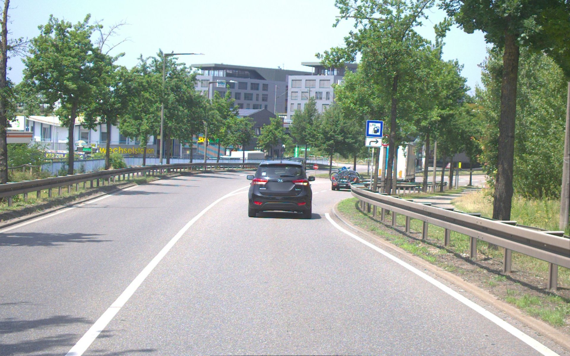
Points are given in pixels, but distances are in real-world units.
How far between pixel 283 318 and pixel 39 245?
852cm

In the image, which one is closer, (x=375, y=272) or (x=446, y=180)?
(x=375, y=272)

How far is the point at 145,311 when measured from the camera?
10237 mm

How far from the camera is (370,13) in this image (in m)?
28.1

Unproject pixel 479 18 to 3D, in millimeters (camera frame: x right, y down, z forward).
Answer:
(2979, -2351, 15450)

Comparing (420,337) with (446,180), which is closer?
(420,337)

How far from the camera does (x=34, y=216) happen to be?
23.7 meters

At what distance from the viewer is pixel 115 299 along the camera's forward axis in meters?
11.1

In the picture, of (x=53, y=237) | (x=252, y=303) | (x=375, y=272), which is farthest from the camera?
(x=53, y=237)

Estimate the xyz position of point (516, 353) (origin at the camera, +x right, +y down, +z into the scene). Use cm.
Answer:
(187, 143, 816)

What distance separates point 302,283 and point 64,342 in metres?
4.72

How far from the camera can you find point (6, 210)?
23.5 metres

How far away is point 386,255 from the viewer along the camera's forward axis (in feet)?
55.4

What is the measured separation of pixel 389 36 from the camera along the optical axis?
1070 inches

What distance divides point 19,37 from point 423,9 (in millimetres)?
11124

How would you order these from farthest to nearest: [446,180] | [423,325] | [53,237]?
[446,180], [53,237], [423,325]

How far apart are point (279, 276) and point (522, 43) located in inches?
240

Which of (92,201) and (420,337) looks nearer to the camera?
(420,337)

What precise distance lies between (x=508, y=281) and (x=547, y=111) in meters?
25.2

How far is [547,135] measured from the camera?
37909 mm

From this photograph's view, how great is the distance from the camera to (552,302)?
35.2 feet

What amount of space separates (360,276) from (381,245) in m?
5.25

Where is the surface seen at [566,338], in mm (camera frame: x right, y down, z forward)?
(2452, 1413, 8787)
